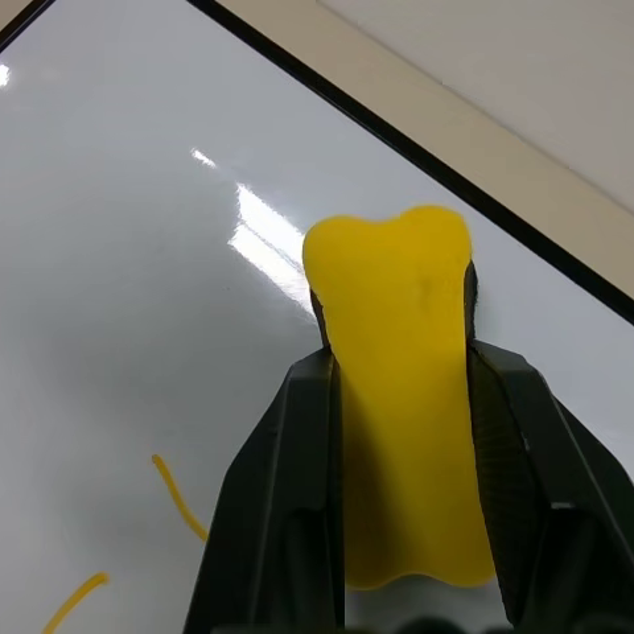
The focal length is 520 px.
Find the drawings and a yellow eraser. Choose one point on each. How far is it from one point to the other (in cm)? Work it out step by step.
Drawings: pixel (175, 495), depth ≈ 11.6 cm
Yellow eraser: pixel (400, 398), depth ≈ 9.2 cm
Difference across the image ≈ 5.5 cm
Depth difference = 11.6 - 9.2 = 2.4 cm
Total distance = sqrt(difference across the image^2 + depth difference^2) = sqrt(5.5^2 + 2.4^2) = 6.0 cm
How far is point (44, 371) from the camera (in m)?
0.125
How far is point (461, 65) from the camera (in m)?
0.137
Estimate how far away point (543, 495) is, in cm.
6.3
